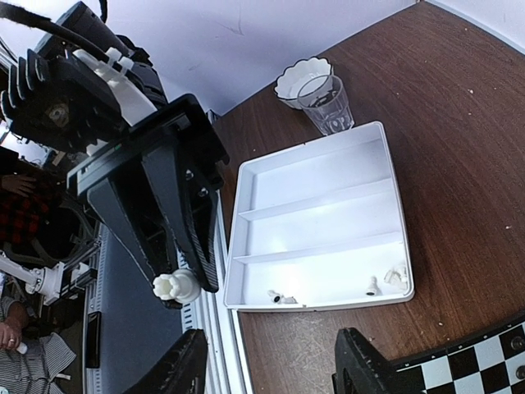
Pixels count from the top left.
need to line the fingers up with the white tray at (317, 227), which way, left or right?
Answer: right
Estimate how far from the lens the white tray is. (Unit: meters)
Answer: 0.419 m
